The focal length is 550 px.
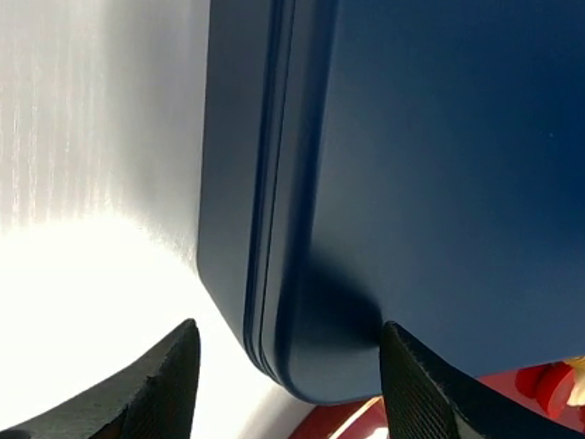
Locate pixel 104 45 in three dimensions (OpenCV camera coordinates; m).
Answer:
(-0.054, -0.050, 0.164)

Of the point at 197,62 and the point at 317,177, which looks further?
the point at 197,62

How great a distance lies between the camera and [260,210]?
13.8 cm

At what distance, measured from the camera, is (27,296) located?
0.586 feet

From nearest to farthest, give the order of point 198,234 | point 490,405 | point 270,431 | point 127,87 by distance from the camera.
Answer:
point 490,405 → point 127,87 → point 198,234 → point 270,431

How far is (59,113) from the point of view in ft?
0.54

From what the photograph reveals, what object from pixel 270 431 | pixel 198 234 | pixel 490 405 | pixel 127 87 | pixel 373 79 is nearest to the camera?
pixel 490 405

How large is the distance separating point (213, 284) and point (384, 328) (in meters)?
0.06

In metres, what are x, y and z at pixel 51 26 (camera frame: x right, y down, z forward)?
(-0.067, -0.053, 0.157)

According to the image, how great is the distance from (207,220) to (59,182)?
1.82 inches

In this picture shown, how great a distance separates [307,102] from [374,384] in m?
0.08

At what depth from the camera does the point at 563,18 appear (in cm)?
14.2

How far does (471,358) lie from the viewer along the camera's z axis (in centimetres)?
16.9

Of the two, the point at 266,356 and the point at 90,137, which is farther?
the point at 90,137

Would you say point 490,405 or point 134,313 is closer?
point 490,405

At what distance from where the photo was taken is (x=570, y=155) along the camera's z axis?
6.19 inches

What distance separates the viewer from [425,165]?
5.42 inches

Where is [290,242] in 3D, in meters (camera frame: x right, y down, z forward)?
(0.000, 0.006, 0.130)

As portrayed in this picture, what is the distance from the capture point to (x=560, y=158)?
0.512 ft

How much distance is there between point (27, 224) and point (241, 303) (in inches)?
2.94

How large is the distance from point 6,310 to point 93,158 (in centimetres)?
5.8

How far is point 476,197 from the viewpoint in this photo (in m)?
0.15

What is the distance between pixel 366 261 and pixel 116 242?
0.09 m
